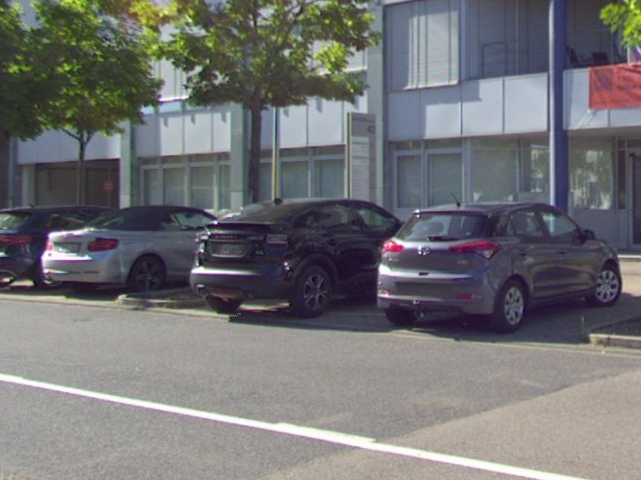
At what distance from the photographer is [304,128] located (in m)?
27.2

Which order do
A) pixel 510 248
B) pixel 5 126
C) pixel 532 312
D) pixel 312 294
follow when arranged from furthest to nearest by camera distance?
1. pixel 5 126
2. pixel 312 294
3. pixel 532 312
4. pixel 510 248

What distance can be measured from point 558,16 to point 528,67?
2153 millimetres

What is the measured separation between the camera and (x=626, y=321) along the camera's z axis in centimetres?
1101

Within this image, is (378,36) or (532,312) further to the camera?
(378,36)

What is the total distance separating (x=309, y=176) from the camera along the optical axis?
89.6 feet

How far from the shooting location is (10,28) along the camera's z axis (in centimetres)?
1952

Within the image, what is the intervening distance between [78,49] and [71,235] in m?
5.95

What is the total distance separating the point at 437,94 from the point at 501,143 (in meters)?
2.00

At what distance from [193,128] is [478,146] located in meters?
10.3

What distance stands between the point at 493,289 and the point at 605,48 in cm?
1455

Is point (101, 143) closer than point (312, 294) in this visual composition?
No

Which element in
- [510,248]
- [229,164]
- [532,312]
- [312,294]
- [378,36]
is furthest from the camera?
[229,164]

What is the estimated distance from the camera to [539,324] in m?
11.6

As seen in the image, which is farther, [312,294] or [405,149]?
[405,149]

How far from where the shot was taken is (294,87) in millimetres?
16203

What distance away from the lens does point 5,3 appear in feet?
67.0

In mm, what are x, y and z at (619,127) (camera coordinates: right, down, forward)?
(6519, -2391, 20261)

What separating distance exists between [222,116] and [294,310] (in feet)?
58.2

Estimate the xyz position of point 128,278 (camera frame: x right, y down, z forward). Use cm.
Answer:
(-295, 58, 1628)

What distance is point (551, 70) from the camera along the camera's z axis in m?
23.1

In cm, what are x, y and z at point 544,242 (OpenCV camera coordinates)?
(273, 5, 1152)

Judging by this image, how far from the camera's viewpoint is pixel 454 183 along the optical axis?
24.2 metres
